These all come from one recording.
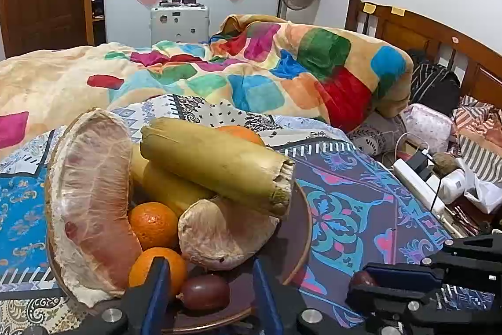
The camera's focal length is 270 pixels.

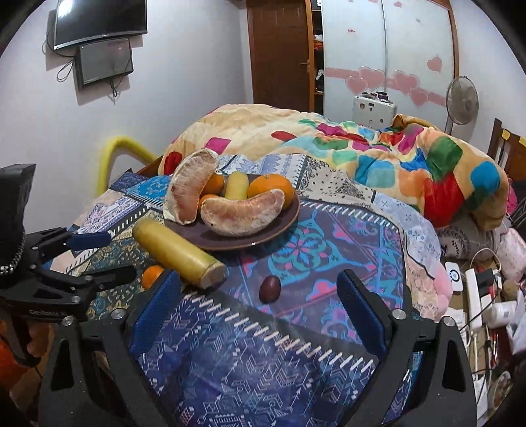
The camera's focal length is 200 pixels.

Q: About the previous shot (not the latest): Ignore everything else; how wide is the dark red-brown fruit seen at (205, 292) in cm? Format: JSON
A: {"value_cm": 2.8}
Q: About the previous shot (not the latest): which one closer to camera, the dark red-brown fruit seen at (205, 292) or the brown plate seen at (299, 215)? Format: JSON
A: {"value": "dark red-brown fruit"}
